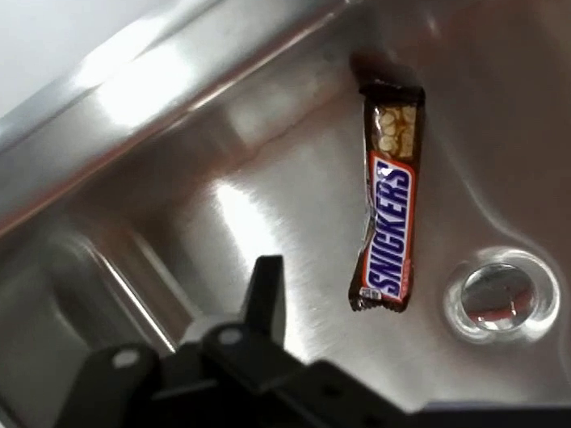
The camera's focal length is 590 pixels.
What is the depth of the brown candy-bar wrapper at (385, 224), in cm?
33.4
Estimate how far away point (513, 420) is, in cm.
9.5
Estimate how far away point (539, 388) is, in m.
0.366
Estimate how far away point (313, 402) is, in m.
0.090
